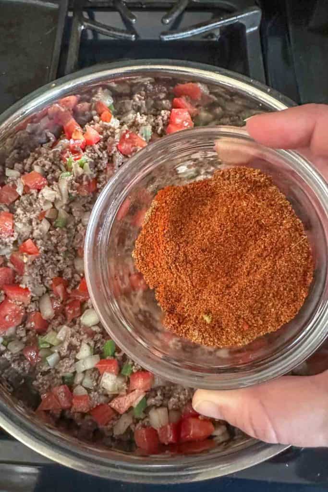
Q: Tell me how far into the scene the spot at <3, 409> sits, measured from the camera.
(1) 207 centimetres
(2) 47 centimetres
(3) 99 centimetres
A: 2
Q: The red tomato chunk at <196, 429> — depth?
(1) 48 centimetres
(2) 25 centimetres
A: 1
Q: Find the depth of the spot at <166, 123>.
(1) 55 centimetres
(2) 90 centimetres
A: 1
